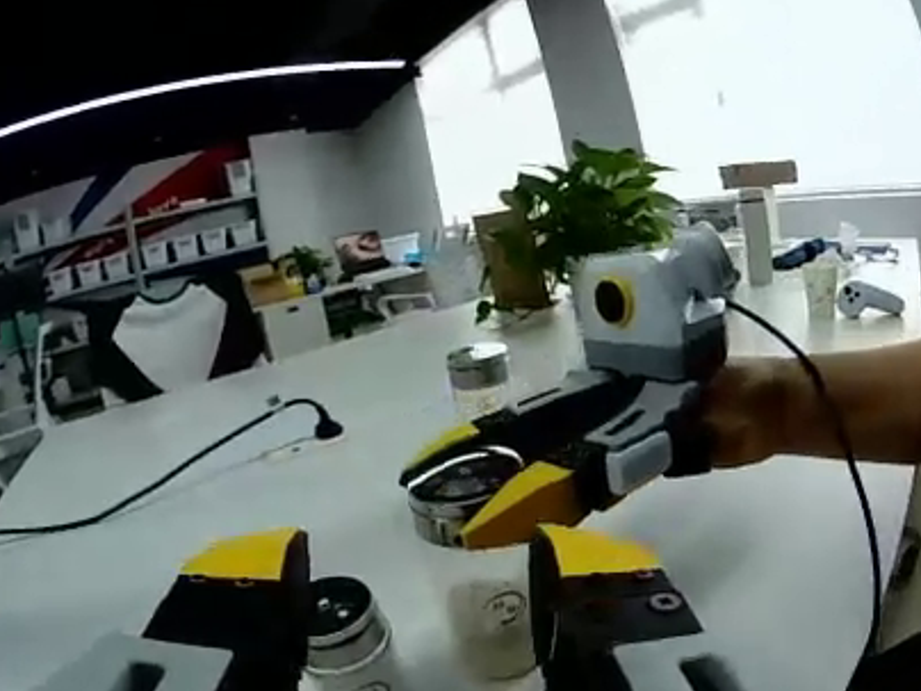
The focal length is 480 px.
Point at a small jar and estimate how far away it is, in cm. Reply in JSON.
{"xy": [477, 366], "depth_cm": 39.1}
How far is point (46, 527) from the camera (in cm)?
40.2
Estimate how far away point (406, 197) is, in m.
5.006
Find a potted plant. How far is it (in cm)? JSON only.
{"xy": [593, 206], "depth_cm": 92.7}
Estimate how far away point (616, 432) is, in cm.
20.0
